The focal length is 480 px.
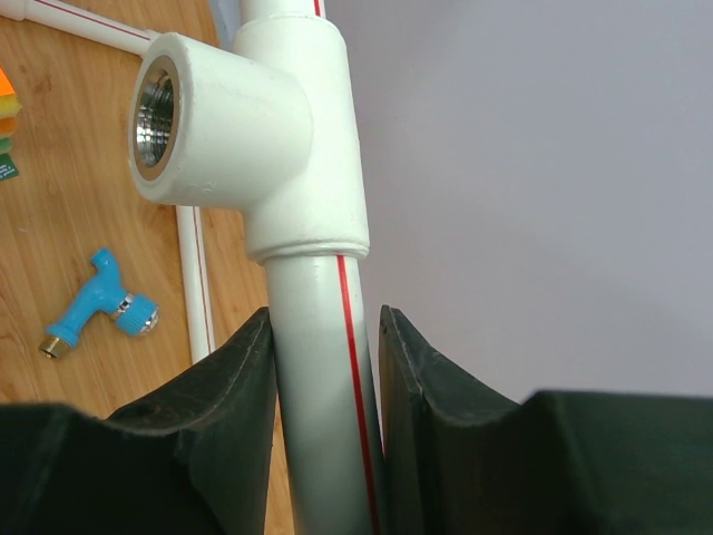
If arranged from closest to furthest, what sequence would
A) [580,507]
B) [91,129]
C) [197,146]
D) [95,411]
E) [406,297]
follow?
[580,507] < [197,146] < [95,411] < [91,129] < [406,297]

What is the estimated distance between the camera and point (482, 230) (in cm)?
50.9

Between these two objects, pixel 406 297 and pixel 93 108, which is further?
pixel 406 297

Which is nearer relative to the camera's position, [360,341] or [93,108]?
[360,341]

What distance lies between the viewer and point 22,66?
425 mm

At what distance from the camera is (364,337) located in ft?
0.392

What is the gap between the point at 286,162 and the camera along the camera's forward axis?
10.9cm

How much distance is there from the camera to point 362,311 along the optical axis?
0.121 metres

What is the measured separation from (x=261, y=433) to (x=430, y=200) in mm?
451

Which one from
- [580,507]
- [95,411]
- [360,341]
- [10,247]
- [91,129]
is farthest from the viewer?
[91,129]

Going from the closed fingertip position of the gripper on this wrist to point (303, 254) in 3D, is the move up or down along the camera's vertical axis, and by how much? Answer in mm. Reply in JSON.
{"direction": "up", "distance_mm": 20}

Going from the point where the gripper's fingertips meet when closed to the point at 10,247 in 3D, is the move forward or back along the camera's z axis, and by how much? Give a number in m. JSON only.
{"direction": "forward", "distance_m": 0.244}

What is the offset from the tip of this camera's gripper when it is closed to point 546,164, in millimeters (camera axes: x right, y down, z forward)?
(194, -114, 311)

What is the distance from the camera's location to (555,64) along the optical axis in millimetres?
438

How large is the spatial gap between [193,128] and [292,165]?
0.085 ft

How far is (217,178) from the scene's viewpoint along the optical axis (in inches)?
3.95

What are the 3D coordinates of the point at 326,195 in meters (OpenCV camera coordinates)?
(-0.007, -0.017, 0.114)

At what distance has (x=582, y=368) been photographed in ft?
1.573

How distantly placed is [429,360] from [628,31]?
1.395 feet

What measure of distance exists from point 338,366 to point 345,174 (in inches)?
1.84

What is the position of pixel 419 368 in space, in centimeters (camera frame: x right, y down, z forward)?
(1.2, 2.0, 9.7)

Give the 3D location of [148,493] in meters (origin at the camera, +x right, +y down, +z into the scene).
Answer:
(-0.023, 0.025, 0.052)

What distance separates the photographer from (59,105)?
44.6 centimetres

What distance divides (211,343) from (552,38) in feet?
1.455

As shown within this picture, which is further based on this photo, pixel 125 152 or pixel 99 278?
pixel 125 152

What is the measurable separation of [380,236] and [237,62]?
0.487 meters

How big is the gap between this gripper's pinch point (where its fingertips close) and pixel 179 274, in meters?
0.410
